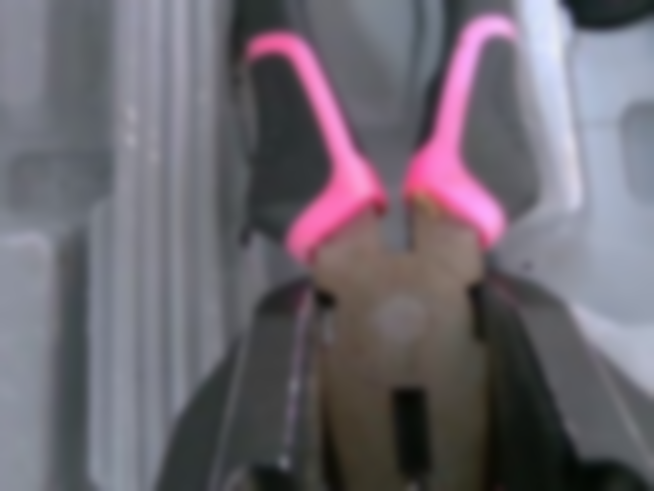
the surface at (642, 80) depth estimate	12 centimeters
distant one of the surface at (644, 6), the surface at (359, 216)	the surface at (644, 6)
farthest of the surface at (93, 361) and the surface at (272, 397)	the surface at (93, 361)
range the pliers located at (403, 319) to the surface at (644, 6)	9 centimeters
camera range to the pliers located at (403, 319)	8 centimeters
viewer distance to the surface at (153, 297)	10 centimeters
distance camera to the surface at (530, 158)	9 centimeters
